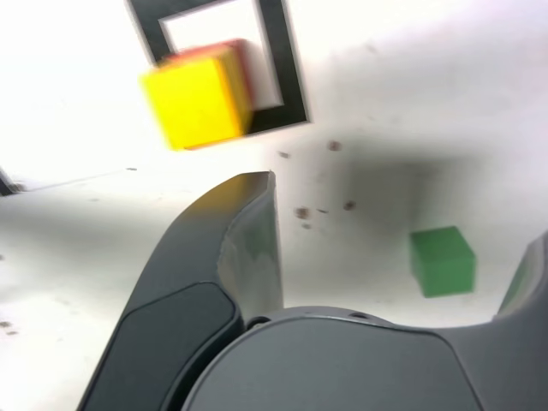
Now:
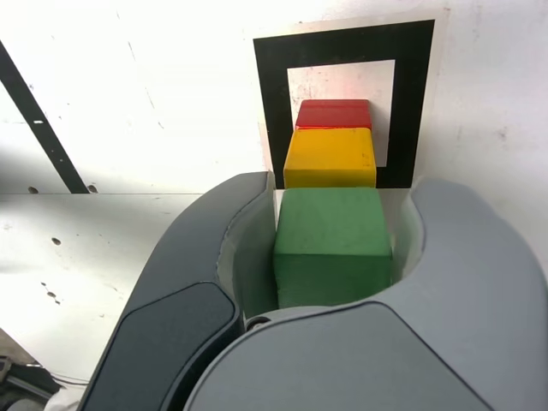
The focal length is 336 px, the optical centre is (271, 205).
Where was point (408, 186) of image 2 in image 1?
[302, 119]
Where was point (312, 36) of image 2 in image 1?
out of view
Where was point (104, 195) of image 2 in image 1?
[34, 192]
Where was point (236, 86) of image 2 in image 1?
[123, 50]
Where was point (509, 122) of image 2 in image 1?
[370, 34]
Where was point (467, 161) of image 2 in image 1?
[348, 82]
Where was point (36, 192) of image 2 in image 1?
out of view
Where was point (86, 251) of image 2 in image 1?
[30, 262]
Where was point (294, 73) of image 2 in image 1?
[169, 25]
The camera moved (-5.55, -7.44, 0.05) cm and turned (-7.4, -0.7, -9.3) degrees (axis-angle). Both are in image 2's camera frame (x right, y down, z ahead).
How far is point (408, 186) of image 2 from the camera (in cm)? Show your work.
Same point in image 1: (302, 119)
Lens distortion: small
With the camera's turn undone = (302, 119) rotated by (7.4, 0.7, 9.3) degrees = (325, 78)
Shift in y = 78 - 186 = -108 px
Pixels from centre = 78 - 205 = -127 px
Depth = (focal length · move down - pixels from centre · move ahead) / shift = (336 · (-7.44) - (-127) · 0.05) / (-108) = (-2499.84 - (-6.35)) / (-108) = -2493.49 / (-108) = 23.1 cm
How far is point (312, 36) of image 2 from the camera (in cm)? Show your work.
Same point in image 1: out of view, so can't triangulate
Depth by eye ≈ 18.5 cm
